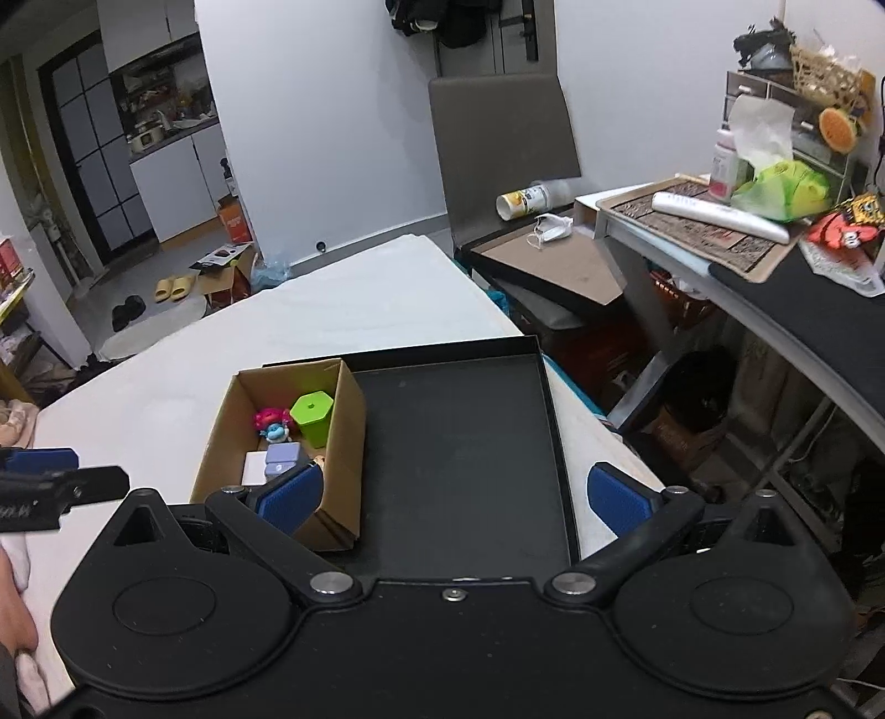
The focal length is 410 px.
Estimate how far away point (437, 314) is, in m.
0.64
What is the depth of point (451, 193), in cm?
86.0
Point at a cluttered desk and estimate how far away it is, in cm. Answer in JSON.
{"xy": [802, 310], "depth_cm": 24.6}
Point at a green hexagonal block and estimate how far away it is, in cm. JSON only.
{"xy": [313, 415], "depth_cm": 43.9}
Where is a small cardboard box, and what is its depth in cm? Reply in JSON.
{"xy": [343, 437], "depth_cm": 40.0}
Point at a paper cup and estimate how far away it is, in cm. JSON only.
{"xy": [518, 203], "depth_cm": 85.4}
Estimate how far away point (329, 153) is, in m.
1.40
